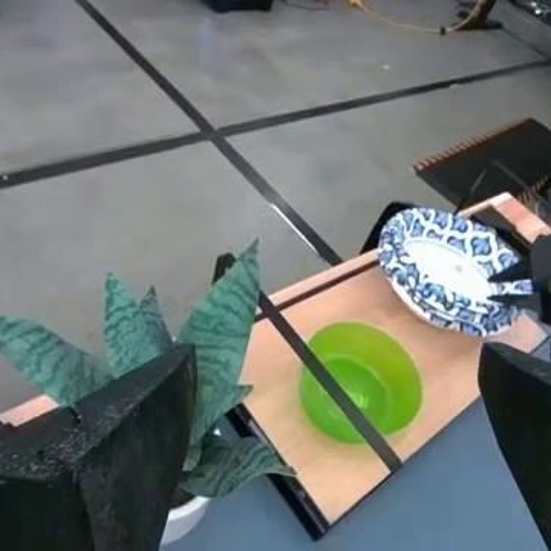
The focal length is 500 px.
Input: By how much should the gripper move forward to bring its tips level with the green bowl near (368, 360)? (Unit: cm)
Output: 38.5 cm.
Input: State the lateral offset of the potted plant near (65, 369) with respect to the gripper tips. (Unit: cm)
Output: 14.9 cm to the left.
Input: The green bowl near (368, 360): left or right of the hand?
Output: Right.
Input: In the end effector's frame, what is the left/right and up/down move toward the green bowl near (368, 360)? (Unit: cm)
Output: 6.8 cm to the right; 21.1 cm down.
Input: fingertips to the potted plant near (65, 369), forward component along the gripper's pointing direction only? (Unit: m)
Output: 0.163 m.
